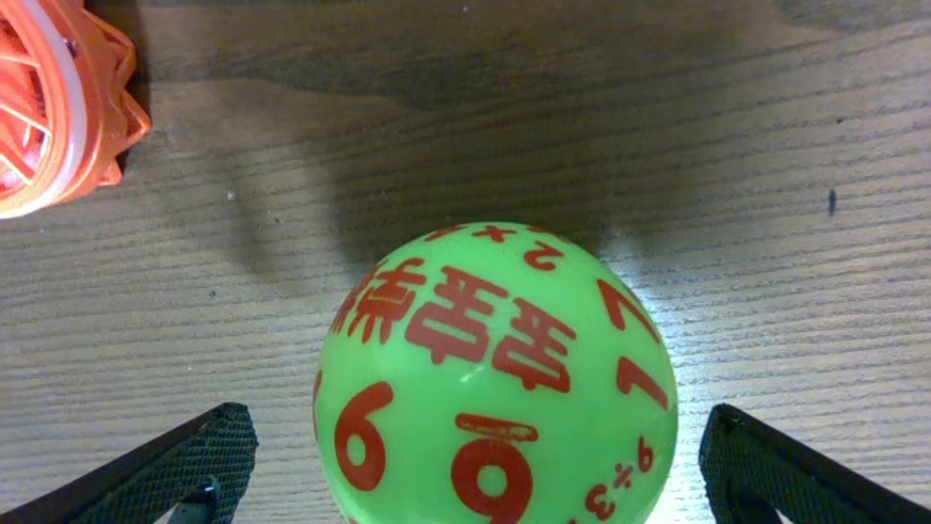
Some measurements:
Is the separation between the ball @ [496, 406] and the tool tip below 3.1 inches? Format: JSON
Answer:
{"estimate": true}
